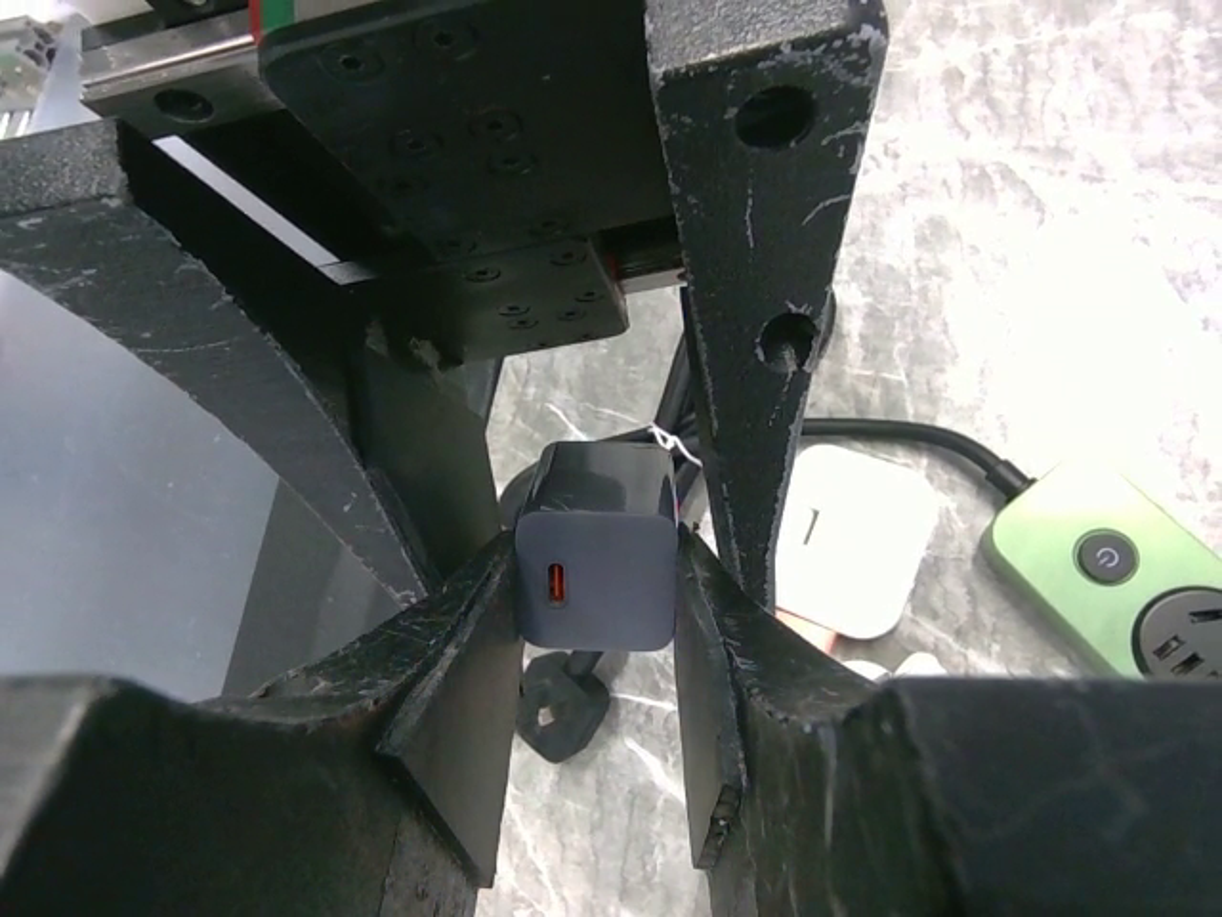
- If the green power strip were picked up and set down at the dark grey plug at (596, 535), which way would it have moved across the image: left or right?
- Left.
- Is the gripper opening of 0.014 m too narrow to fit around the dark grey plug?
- Yes.
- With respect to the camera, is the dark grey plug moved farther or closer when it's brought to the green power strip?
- Farther.
